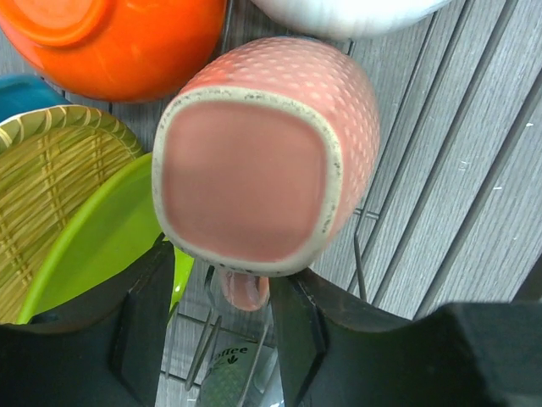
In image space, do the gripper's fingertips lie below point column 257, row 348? No.
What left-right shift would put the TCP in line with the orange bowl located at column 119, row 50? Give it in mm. Left by 39 mm.
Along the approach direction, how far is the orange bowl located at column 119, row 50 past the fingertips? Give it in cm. Approximately 6 cm.
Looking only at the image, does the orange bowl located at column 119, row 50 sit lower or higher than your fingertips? Higher.
